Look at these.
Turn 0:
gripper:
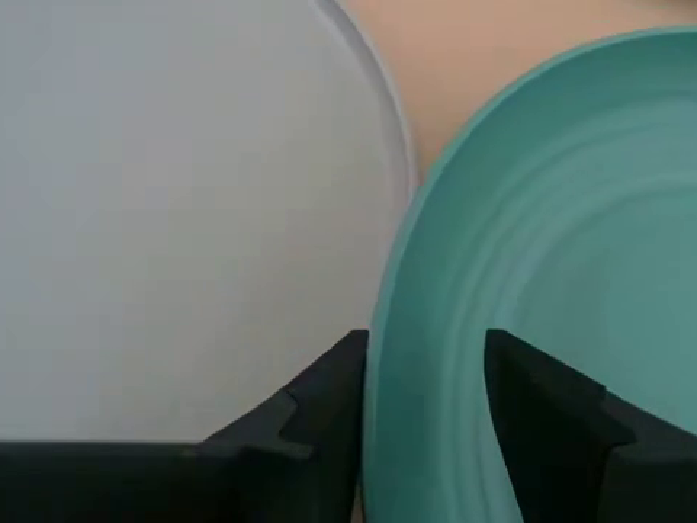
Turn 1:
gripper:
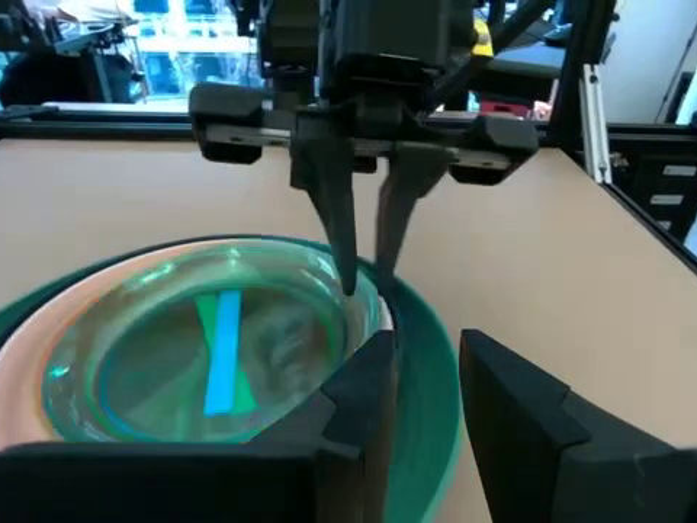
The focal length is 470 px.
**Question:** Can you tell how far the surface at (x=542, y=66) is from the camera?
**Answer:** 754 mm.

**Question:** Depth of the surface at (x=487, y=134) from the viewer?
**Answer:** 246 mm.

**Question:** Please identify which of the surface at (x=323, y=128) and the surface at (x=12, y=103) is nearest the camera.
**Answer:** The surface at (x=323, y=128).

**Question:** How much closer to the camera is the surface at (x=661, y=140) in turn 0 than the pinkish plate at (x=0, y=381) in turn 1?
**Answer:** 73 mm.

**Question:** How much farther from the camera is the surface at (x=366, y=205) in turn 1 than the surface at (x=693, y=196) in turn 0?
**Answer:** 335 mm.

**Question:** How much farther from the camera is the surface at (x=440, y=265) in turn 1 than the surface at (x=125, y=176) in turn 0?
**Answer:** 236 mm.

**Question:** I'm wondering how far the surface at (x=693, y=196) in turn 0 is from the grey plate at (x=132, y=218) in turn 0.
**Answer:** 170 mm.

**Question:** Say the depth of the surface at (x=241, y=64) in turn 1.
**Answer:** 3007 mm.

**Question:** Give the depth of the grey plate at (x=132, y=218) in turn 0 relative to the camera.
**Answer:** 139 mm.

